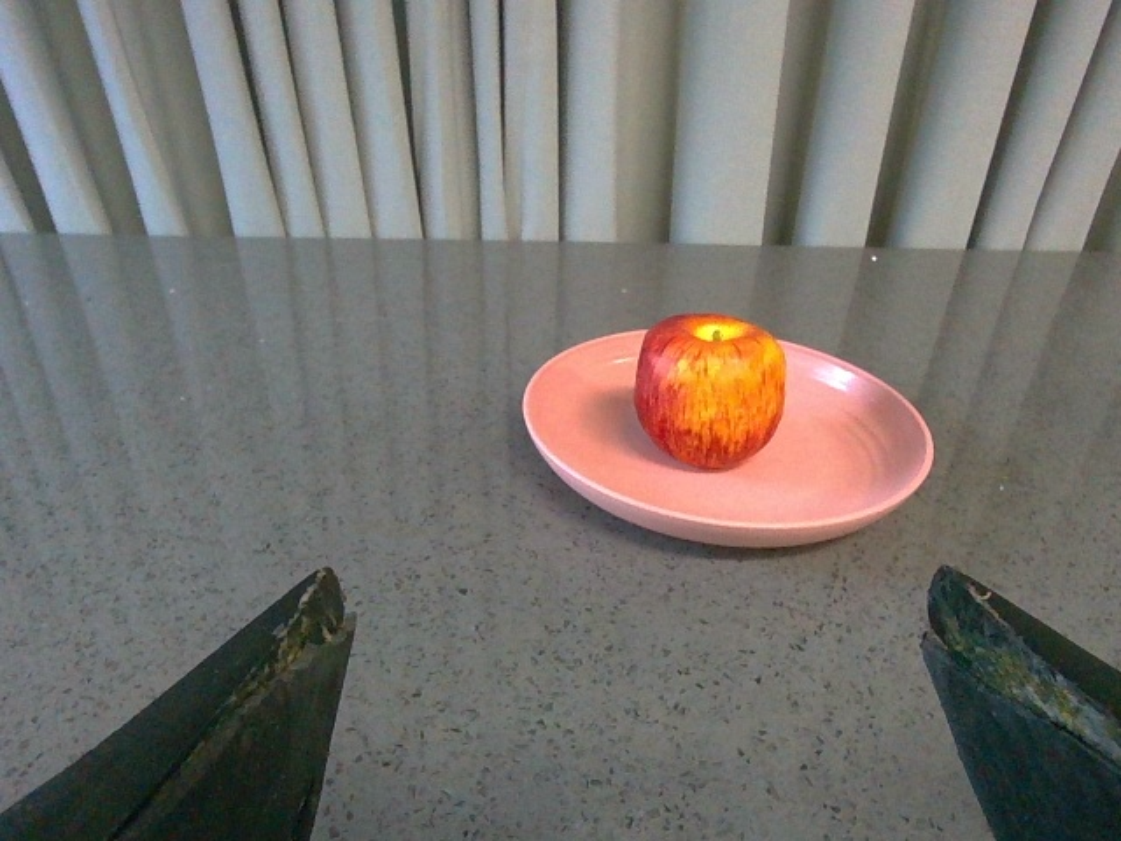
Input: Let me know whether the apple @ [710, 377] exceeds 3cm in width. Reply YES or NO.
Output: YES
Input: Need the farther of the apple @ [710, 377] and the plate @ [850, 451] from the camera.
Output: the plate
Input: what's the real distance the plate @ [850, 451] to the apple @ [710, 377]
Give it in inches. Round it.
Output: Roughly 4in.
